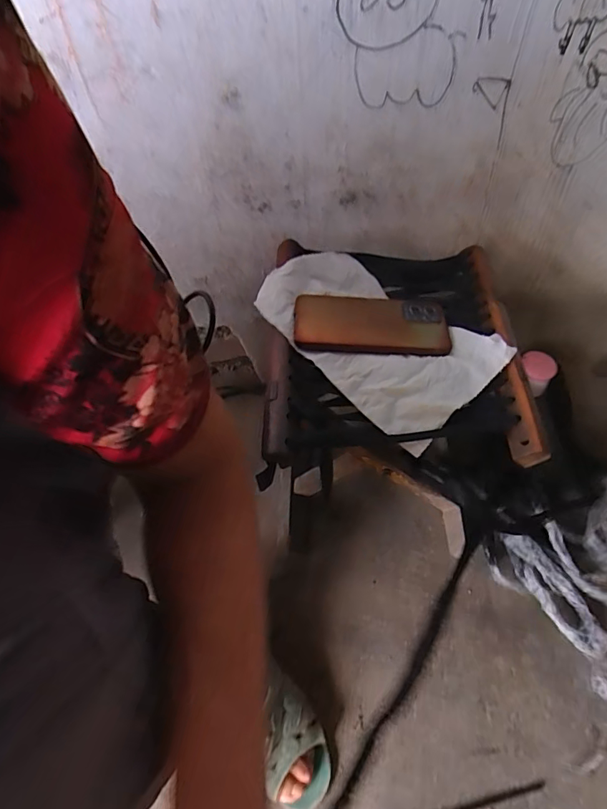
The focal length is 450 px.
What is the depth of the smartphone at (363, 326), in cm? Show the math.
Edge pixels: (293, 322), (448, 330)
Actual size across the line of sight ≈ 16.5 cm
Size in pixels = √((448 - 293)² + (330 - 322)²) = 155 px
Distance = focal length × actual size / size in pixels = 450 × 16.5 / 155 = 47.9 cm
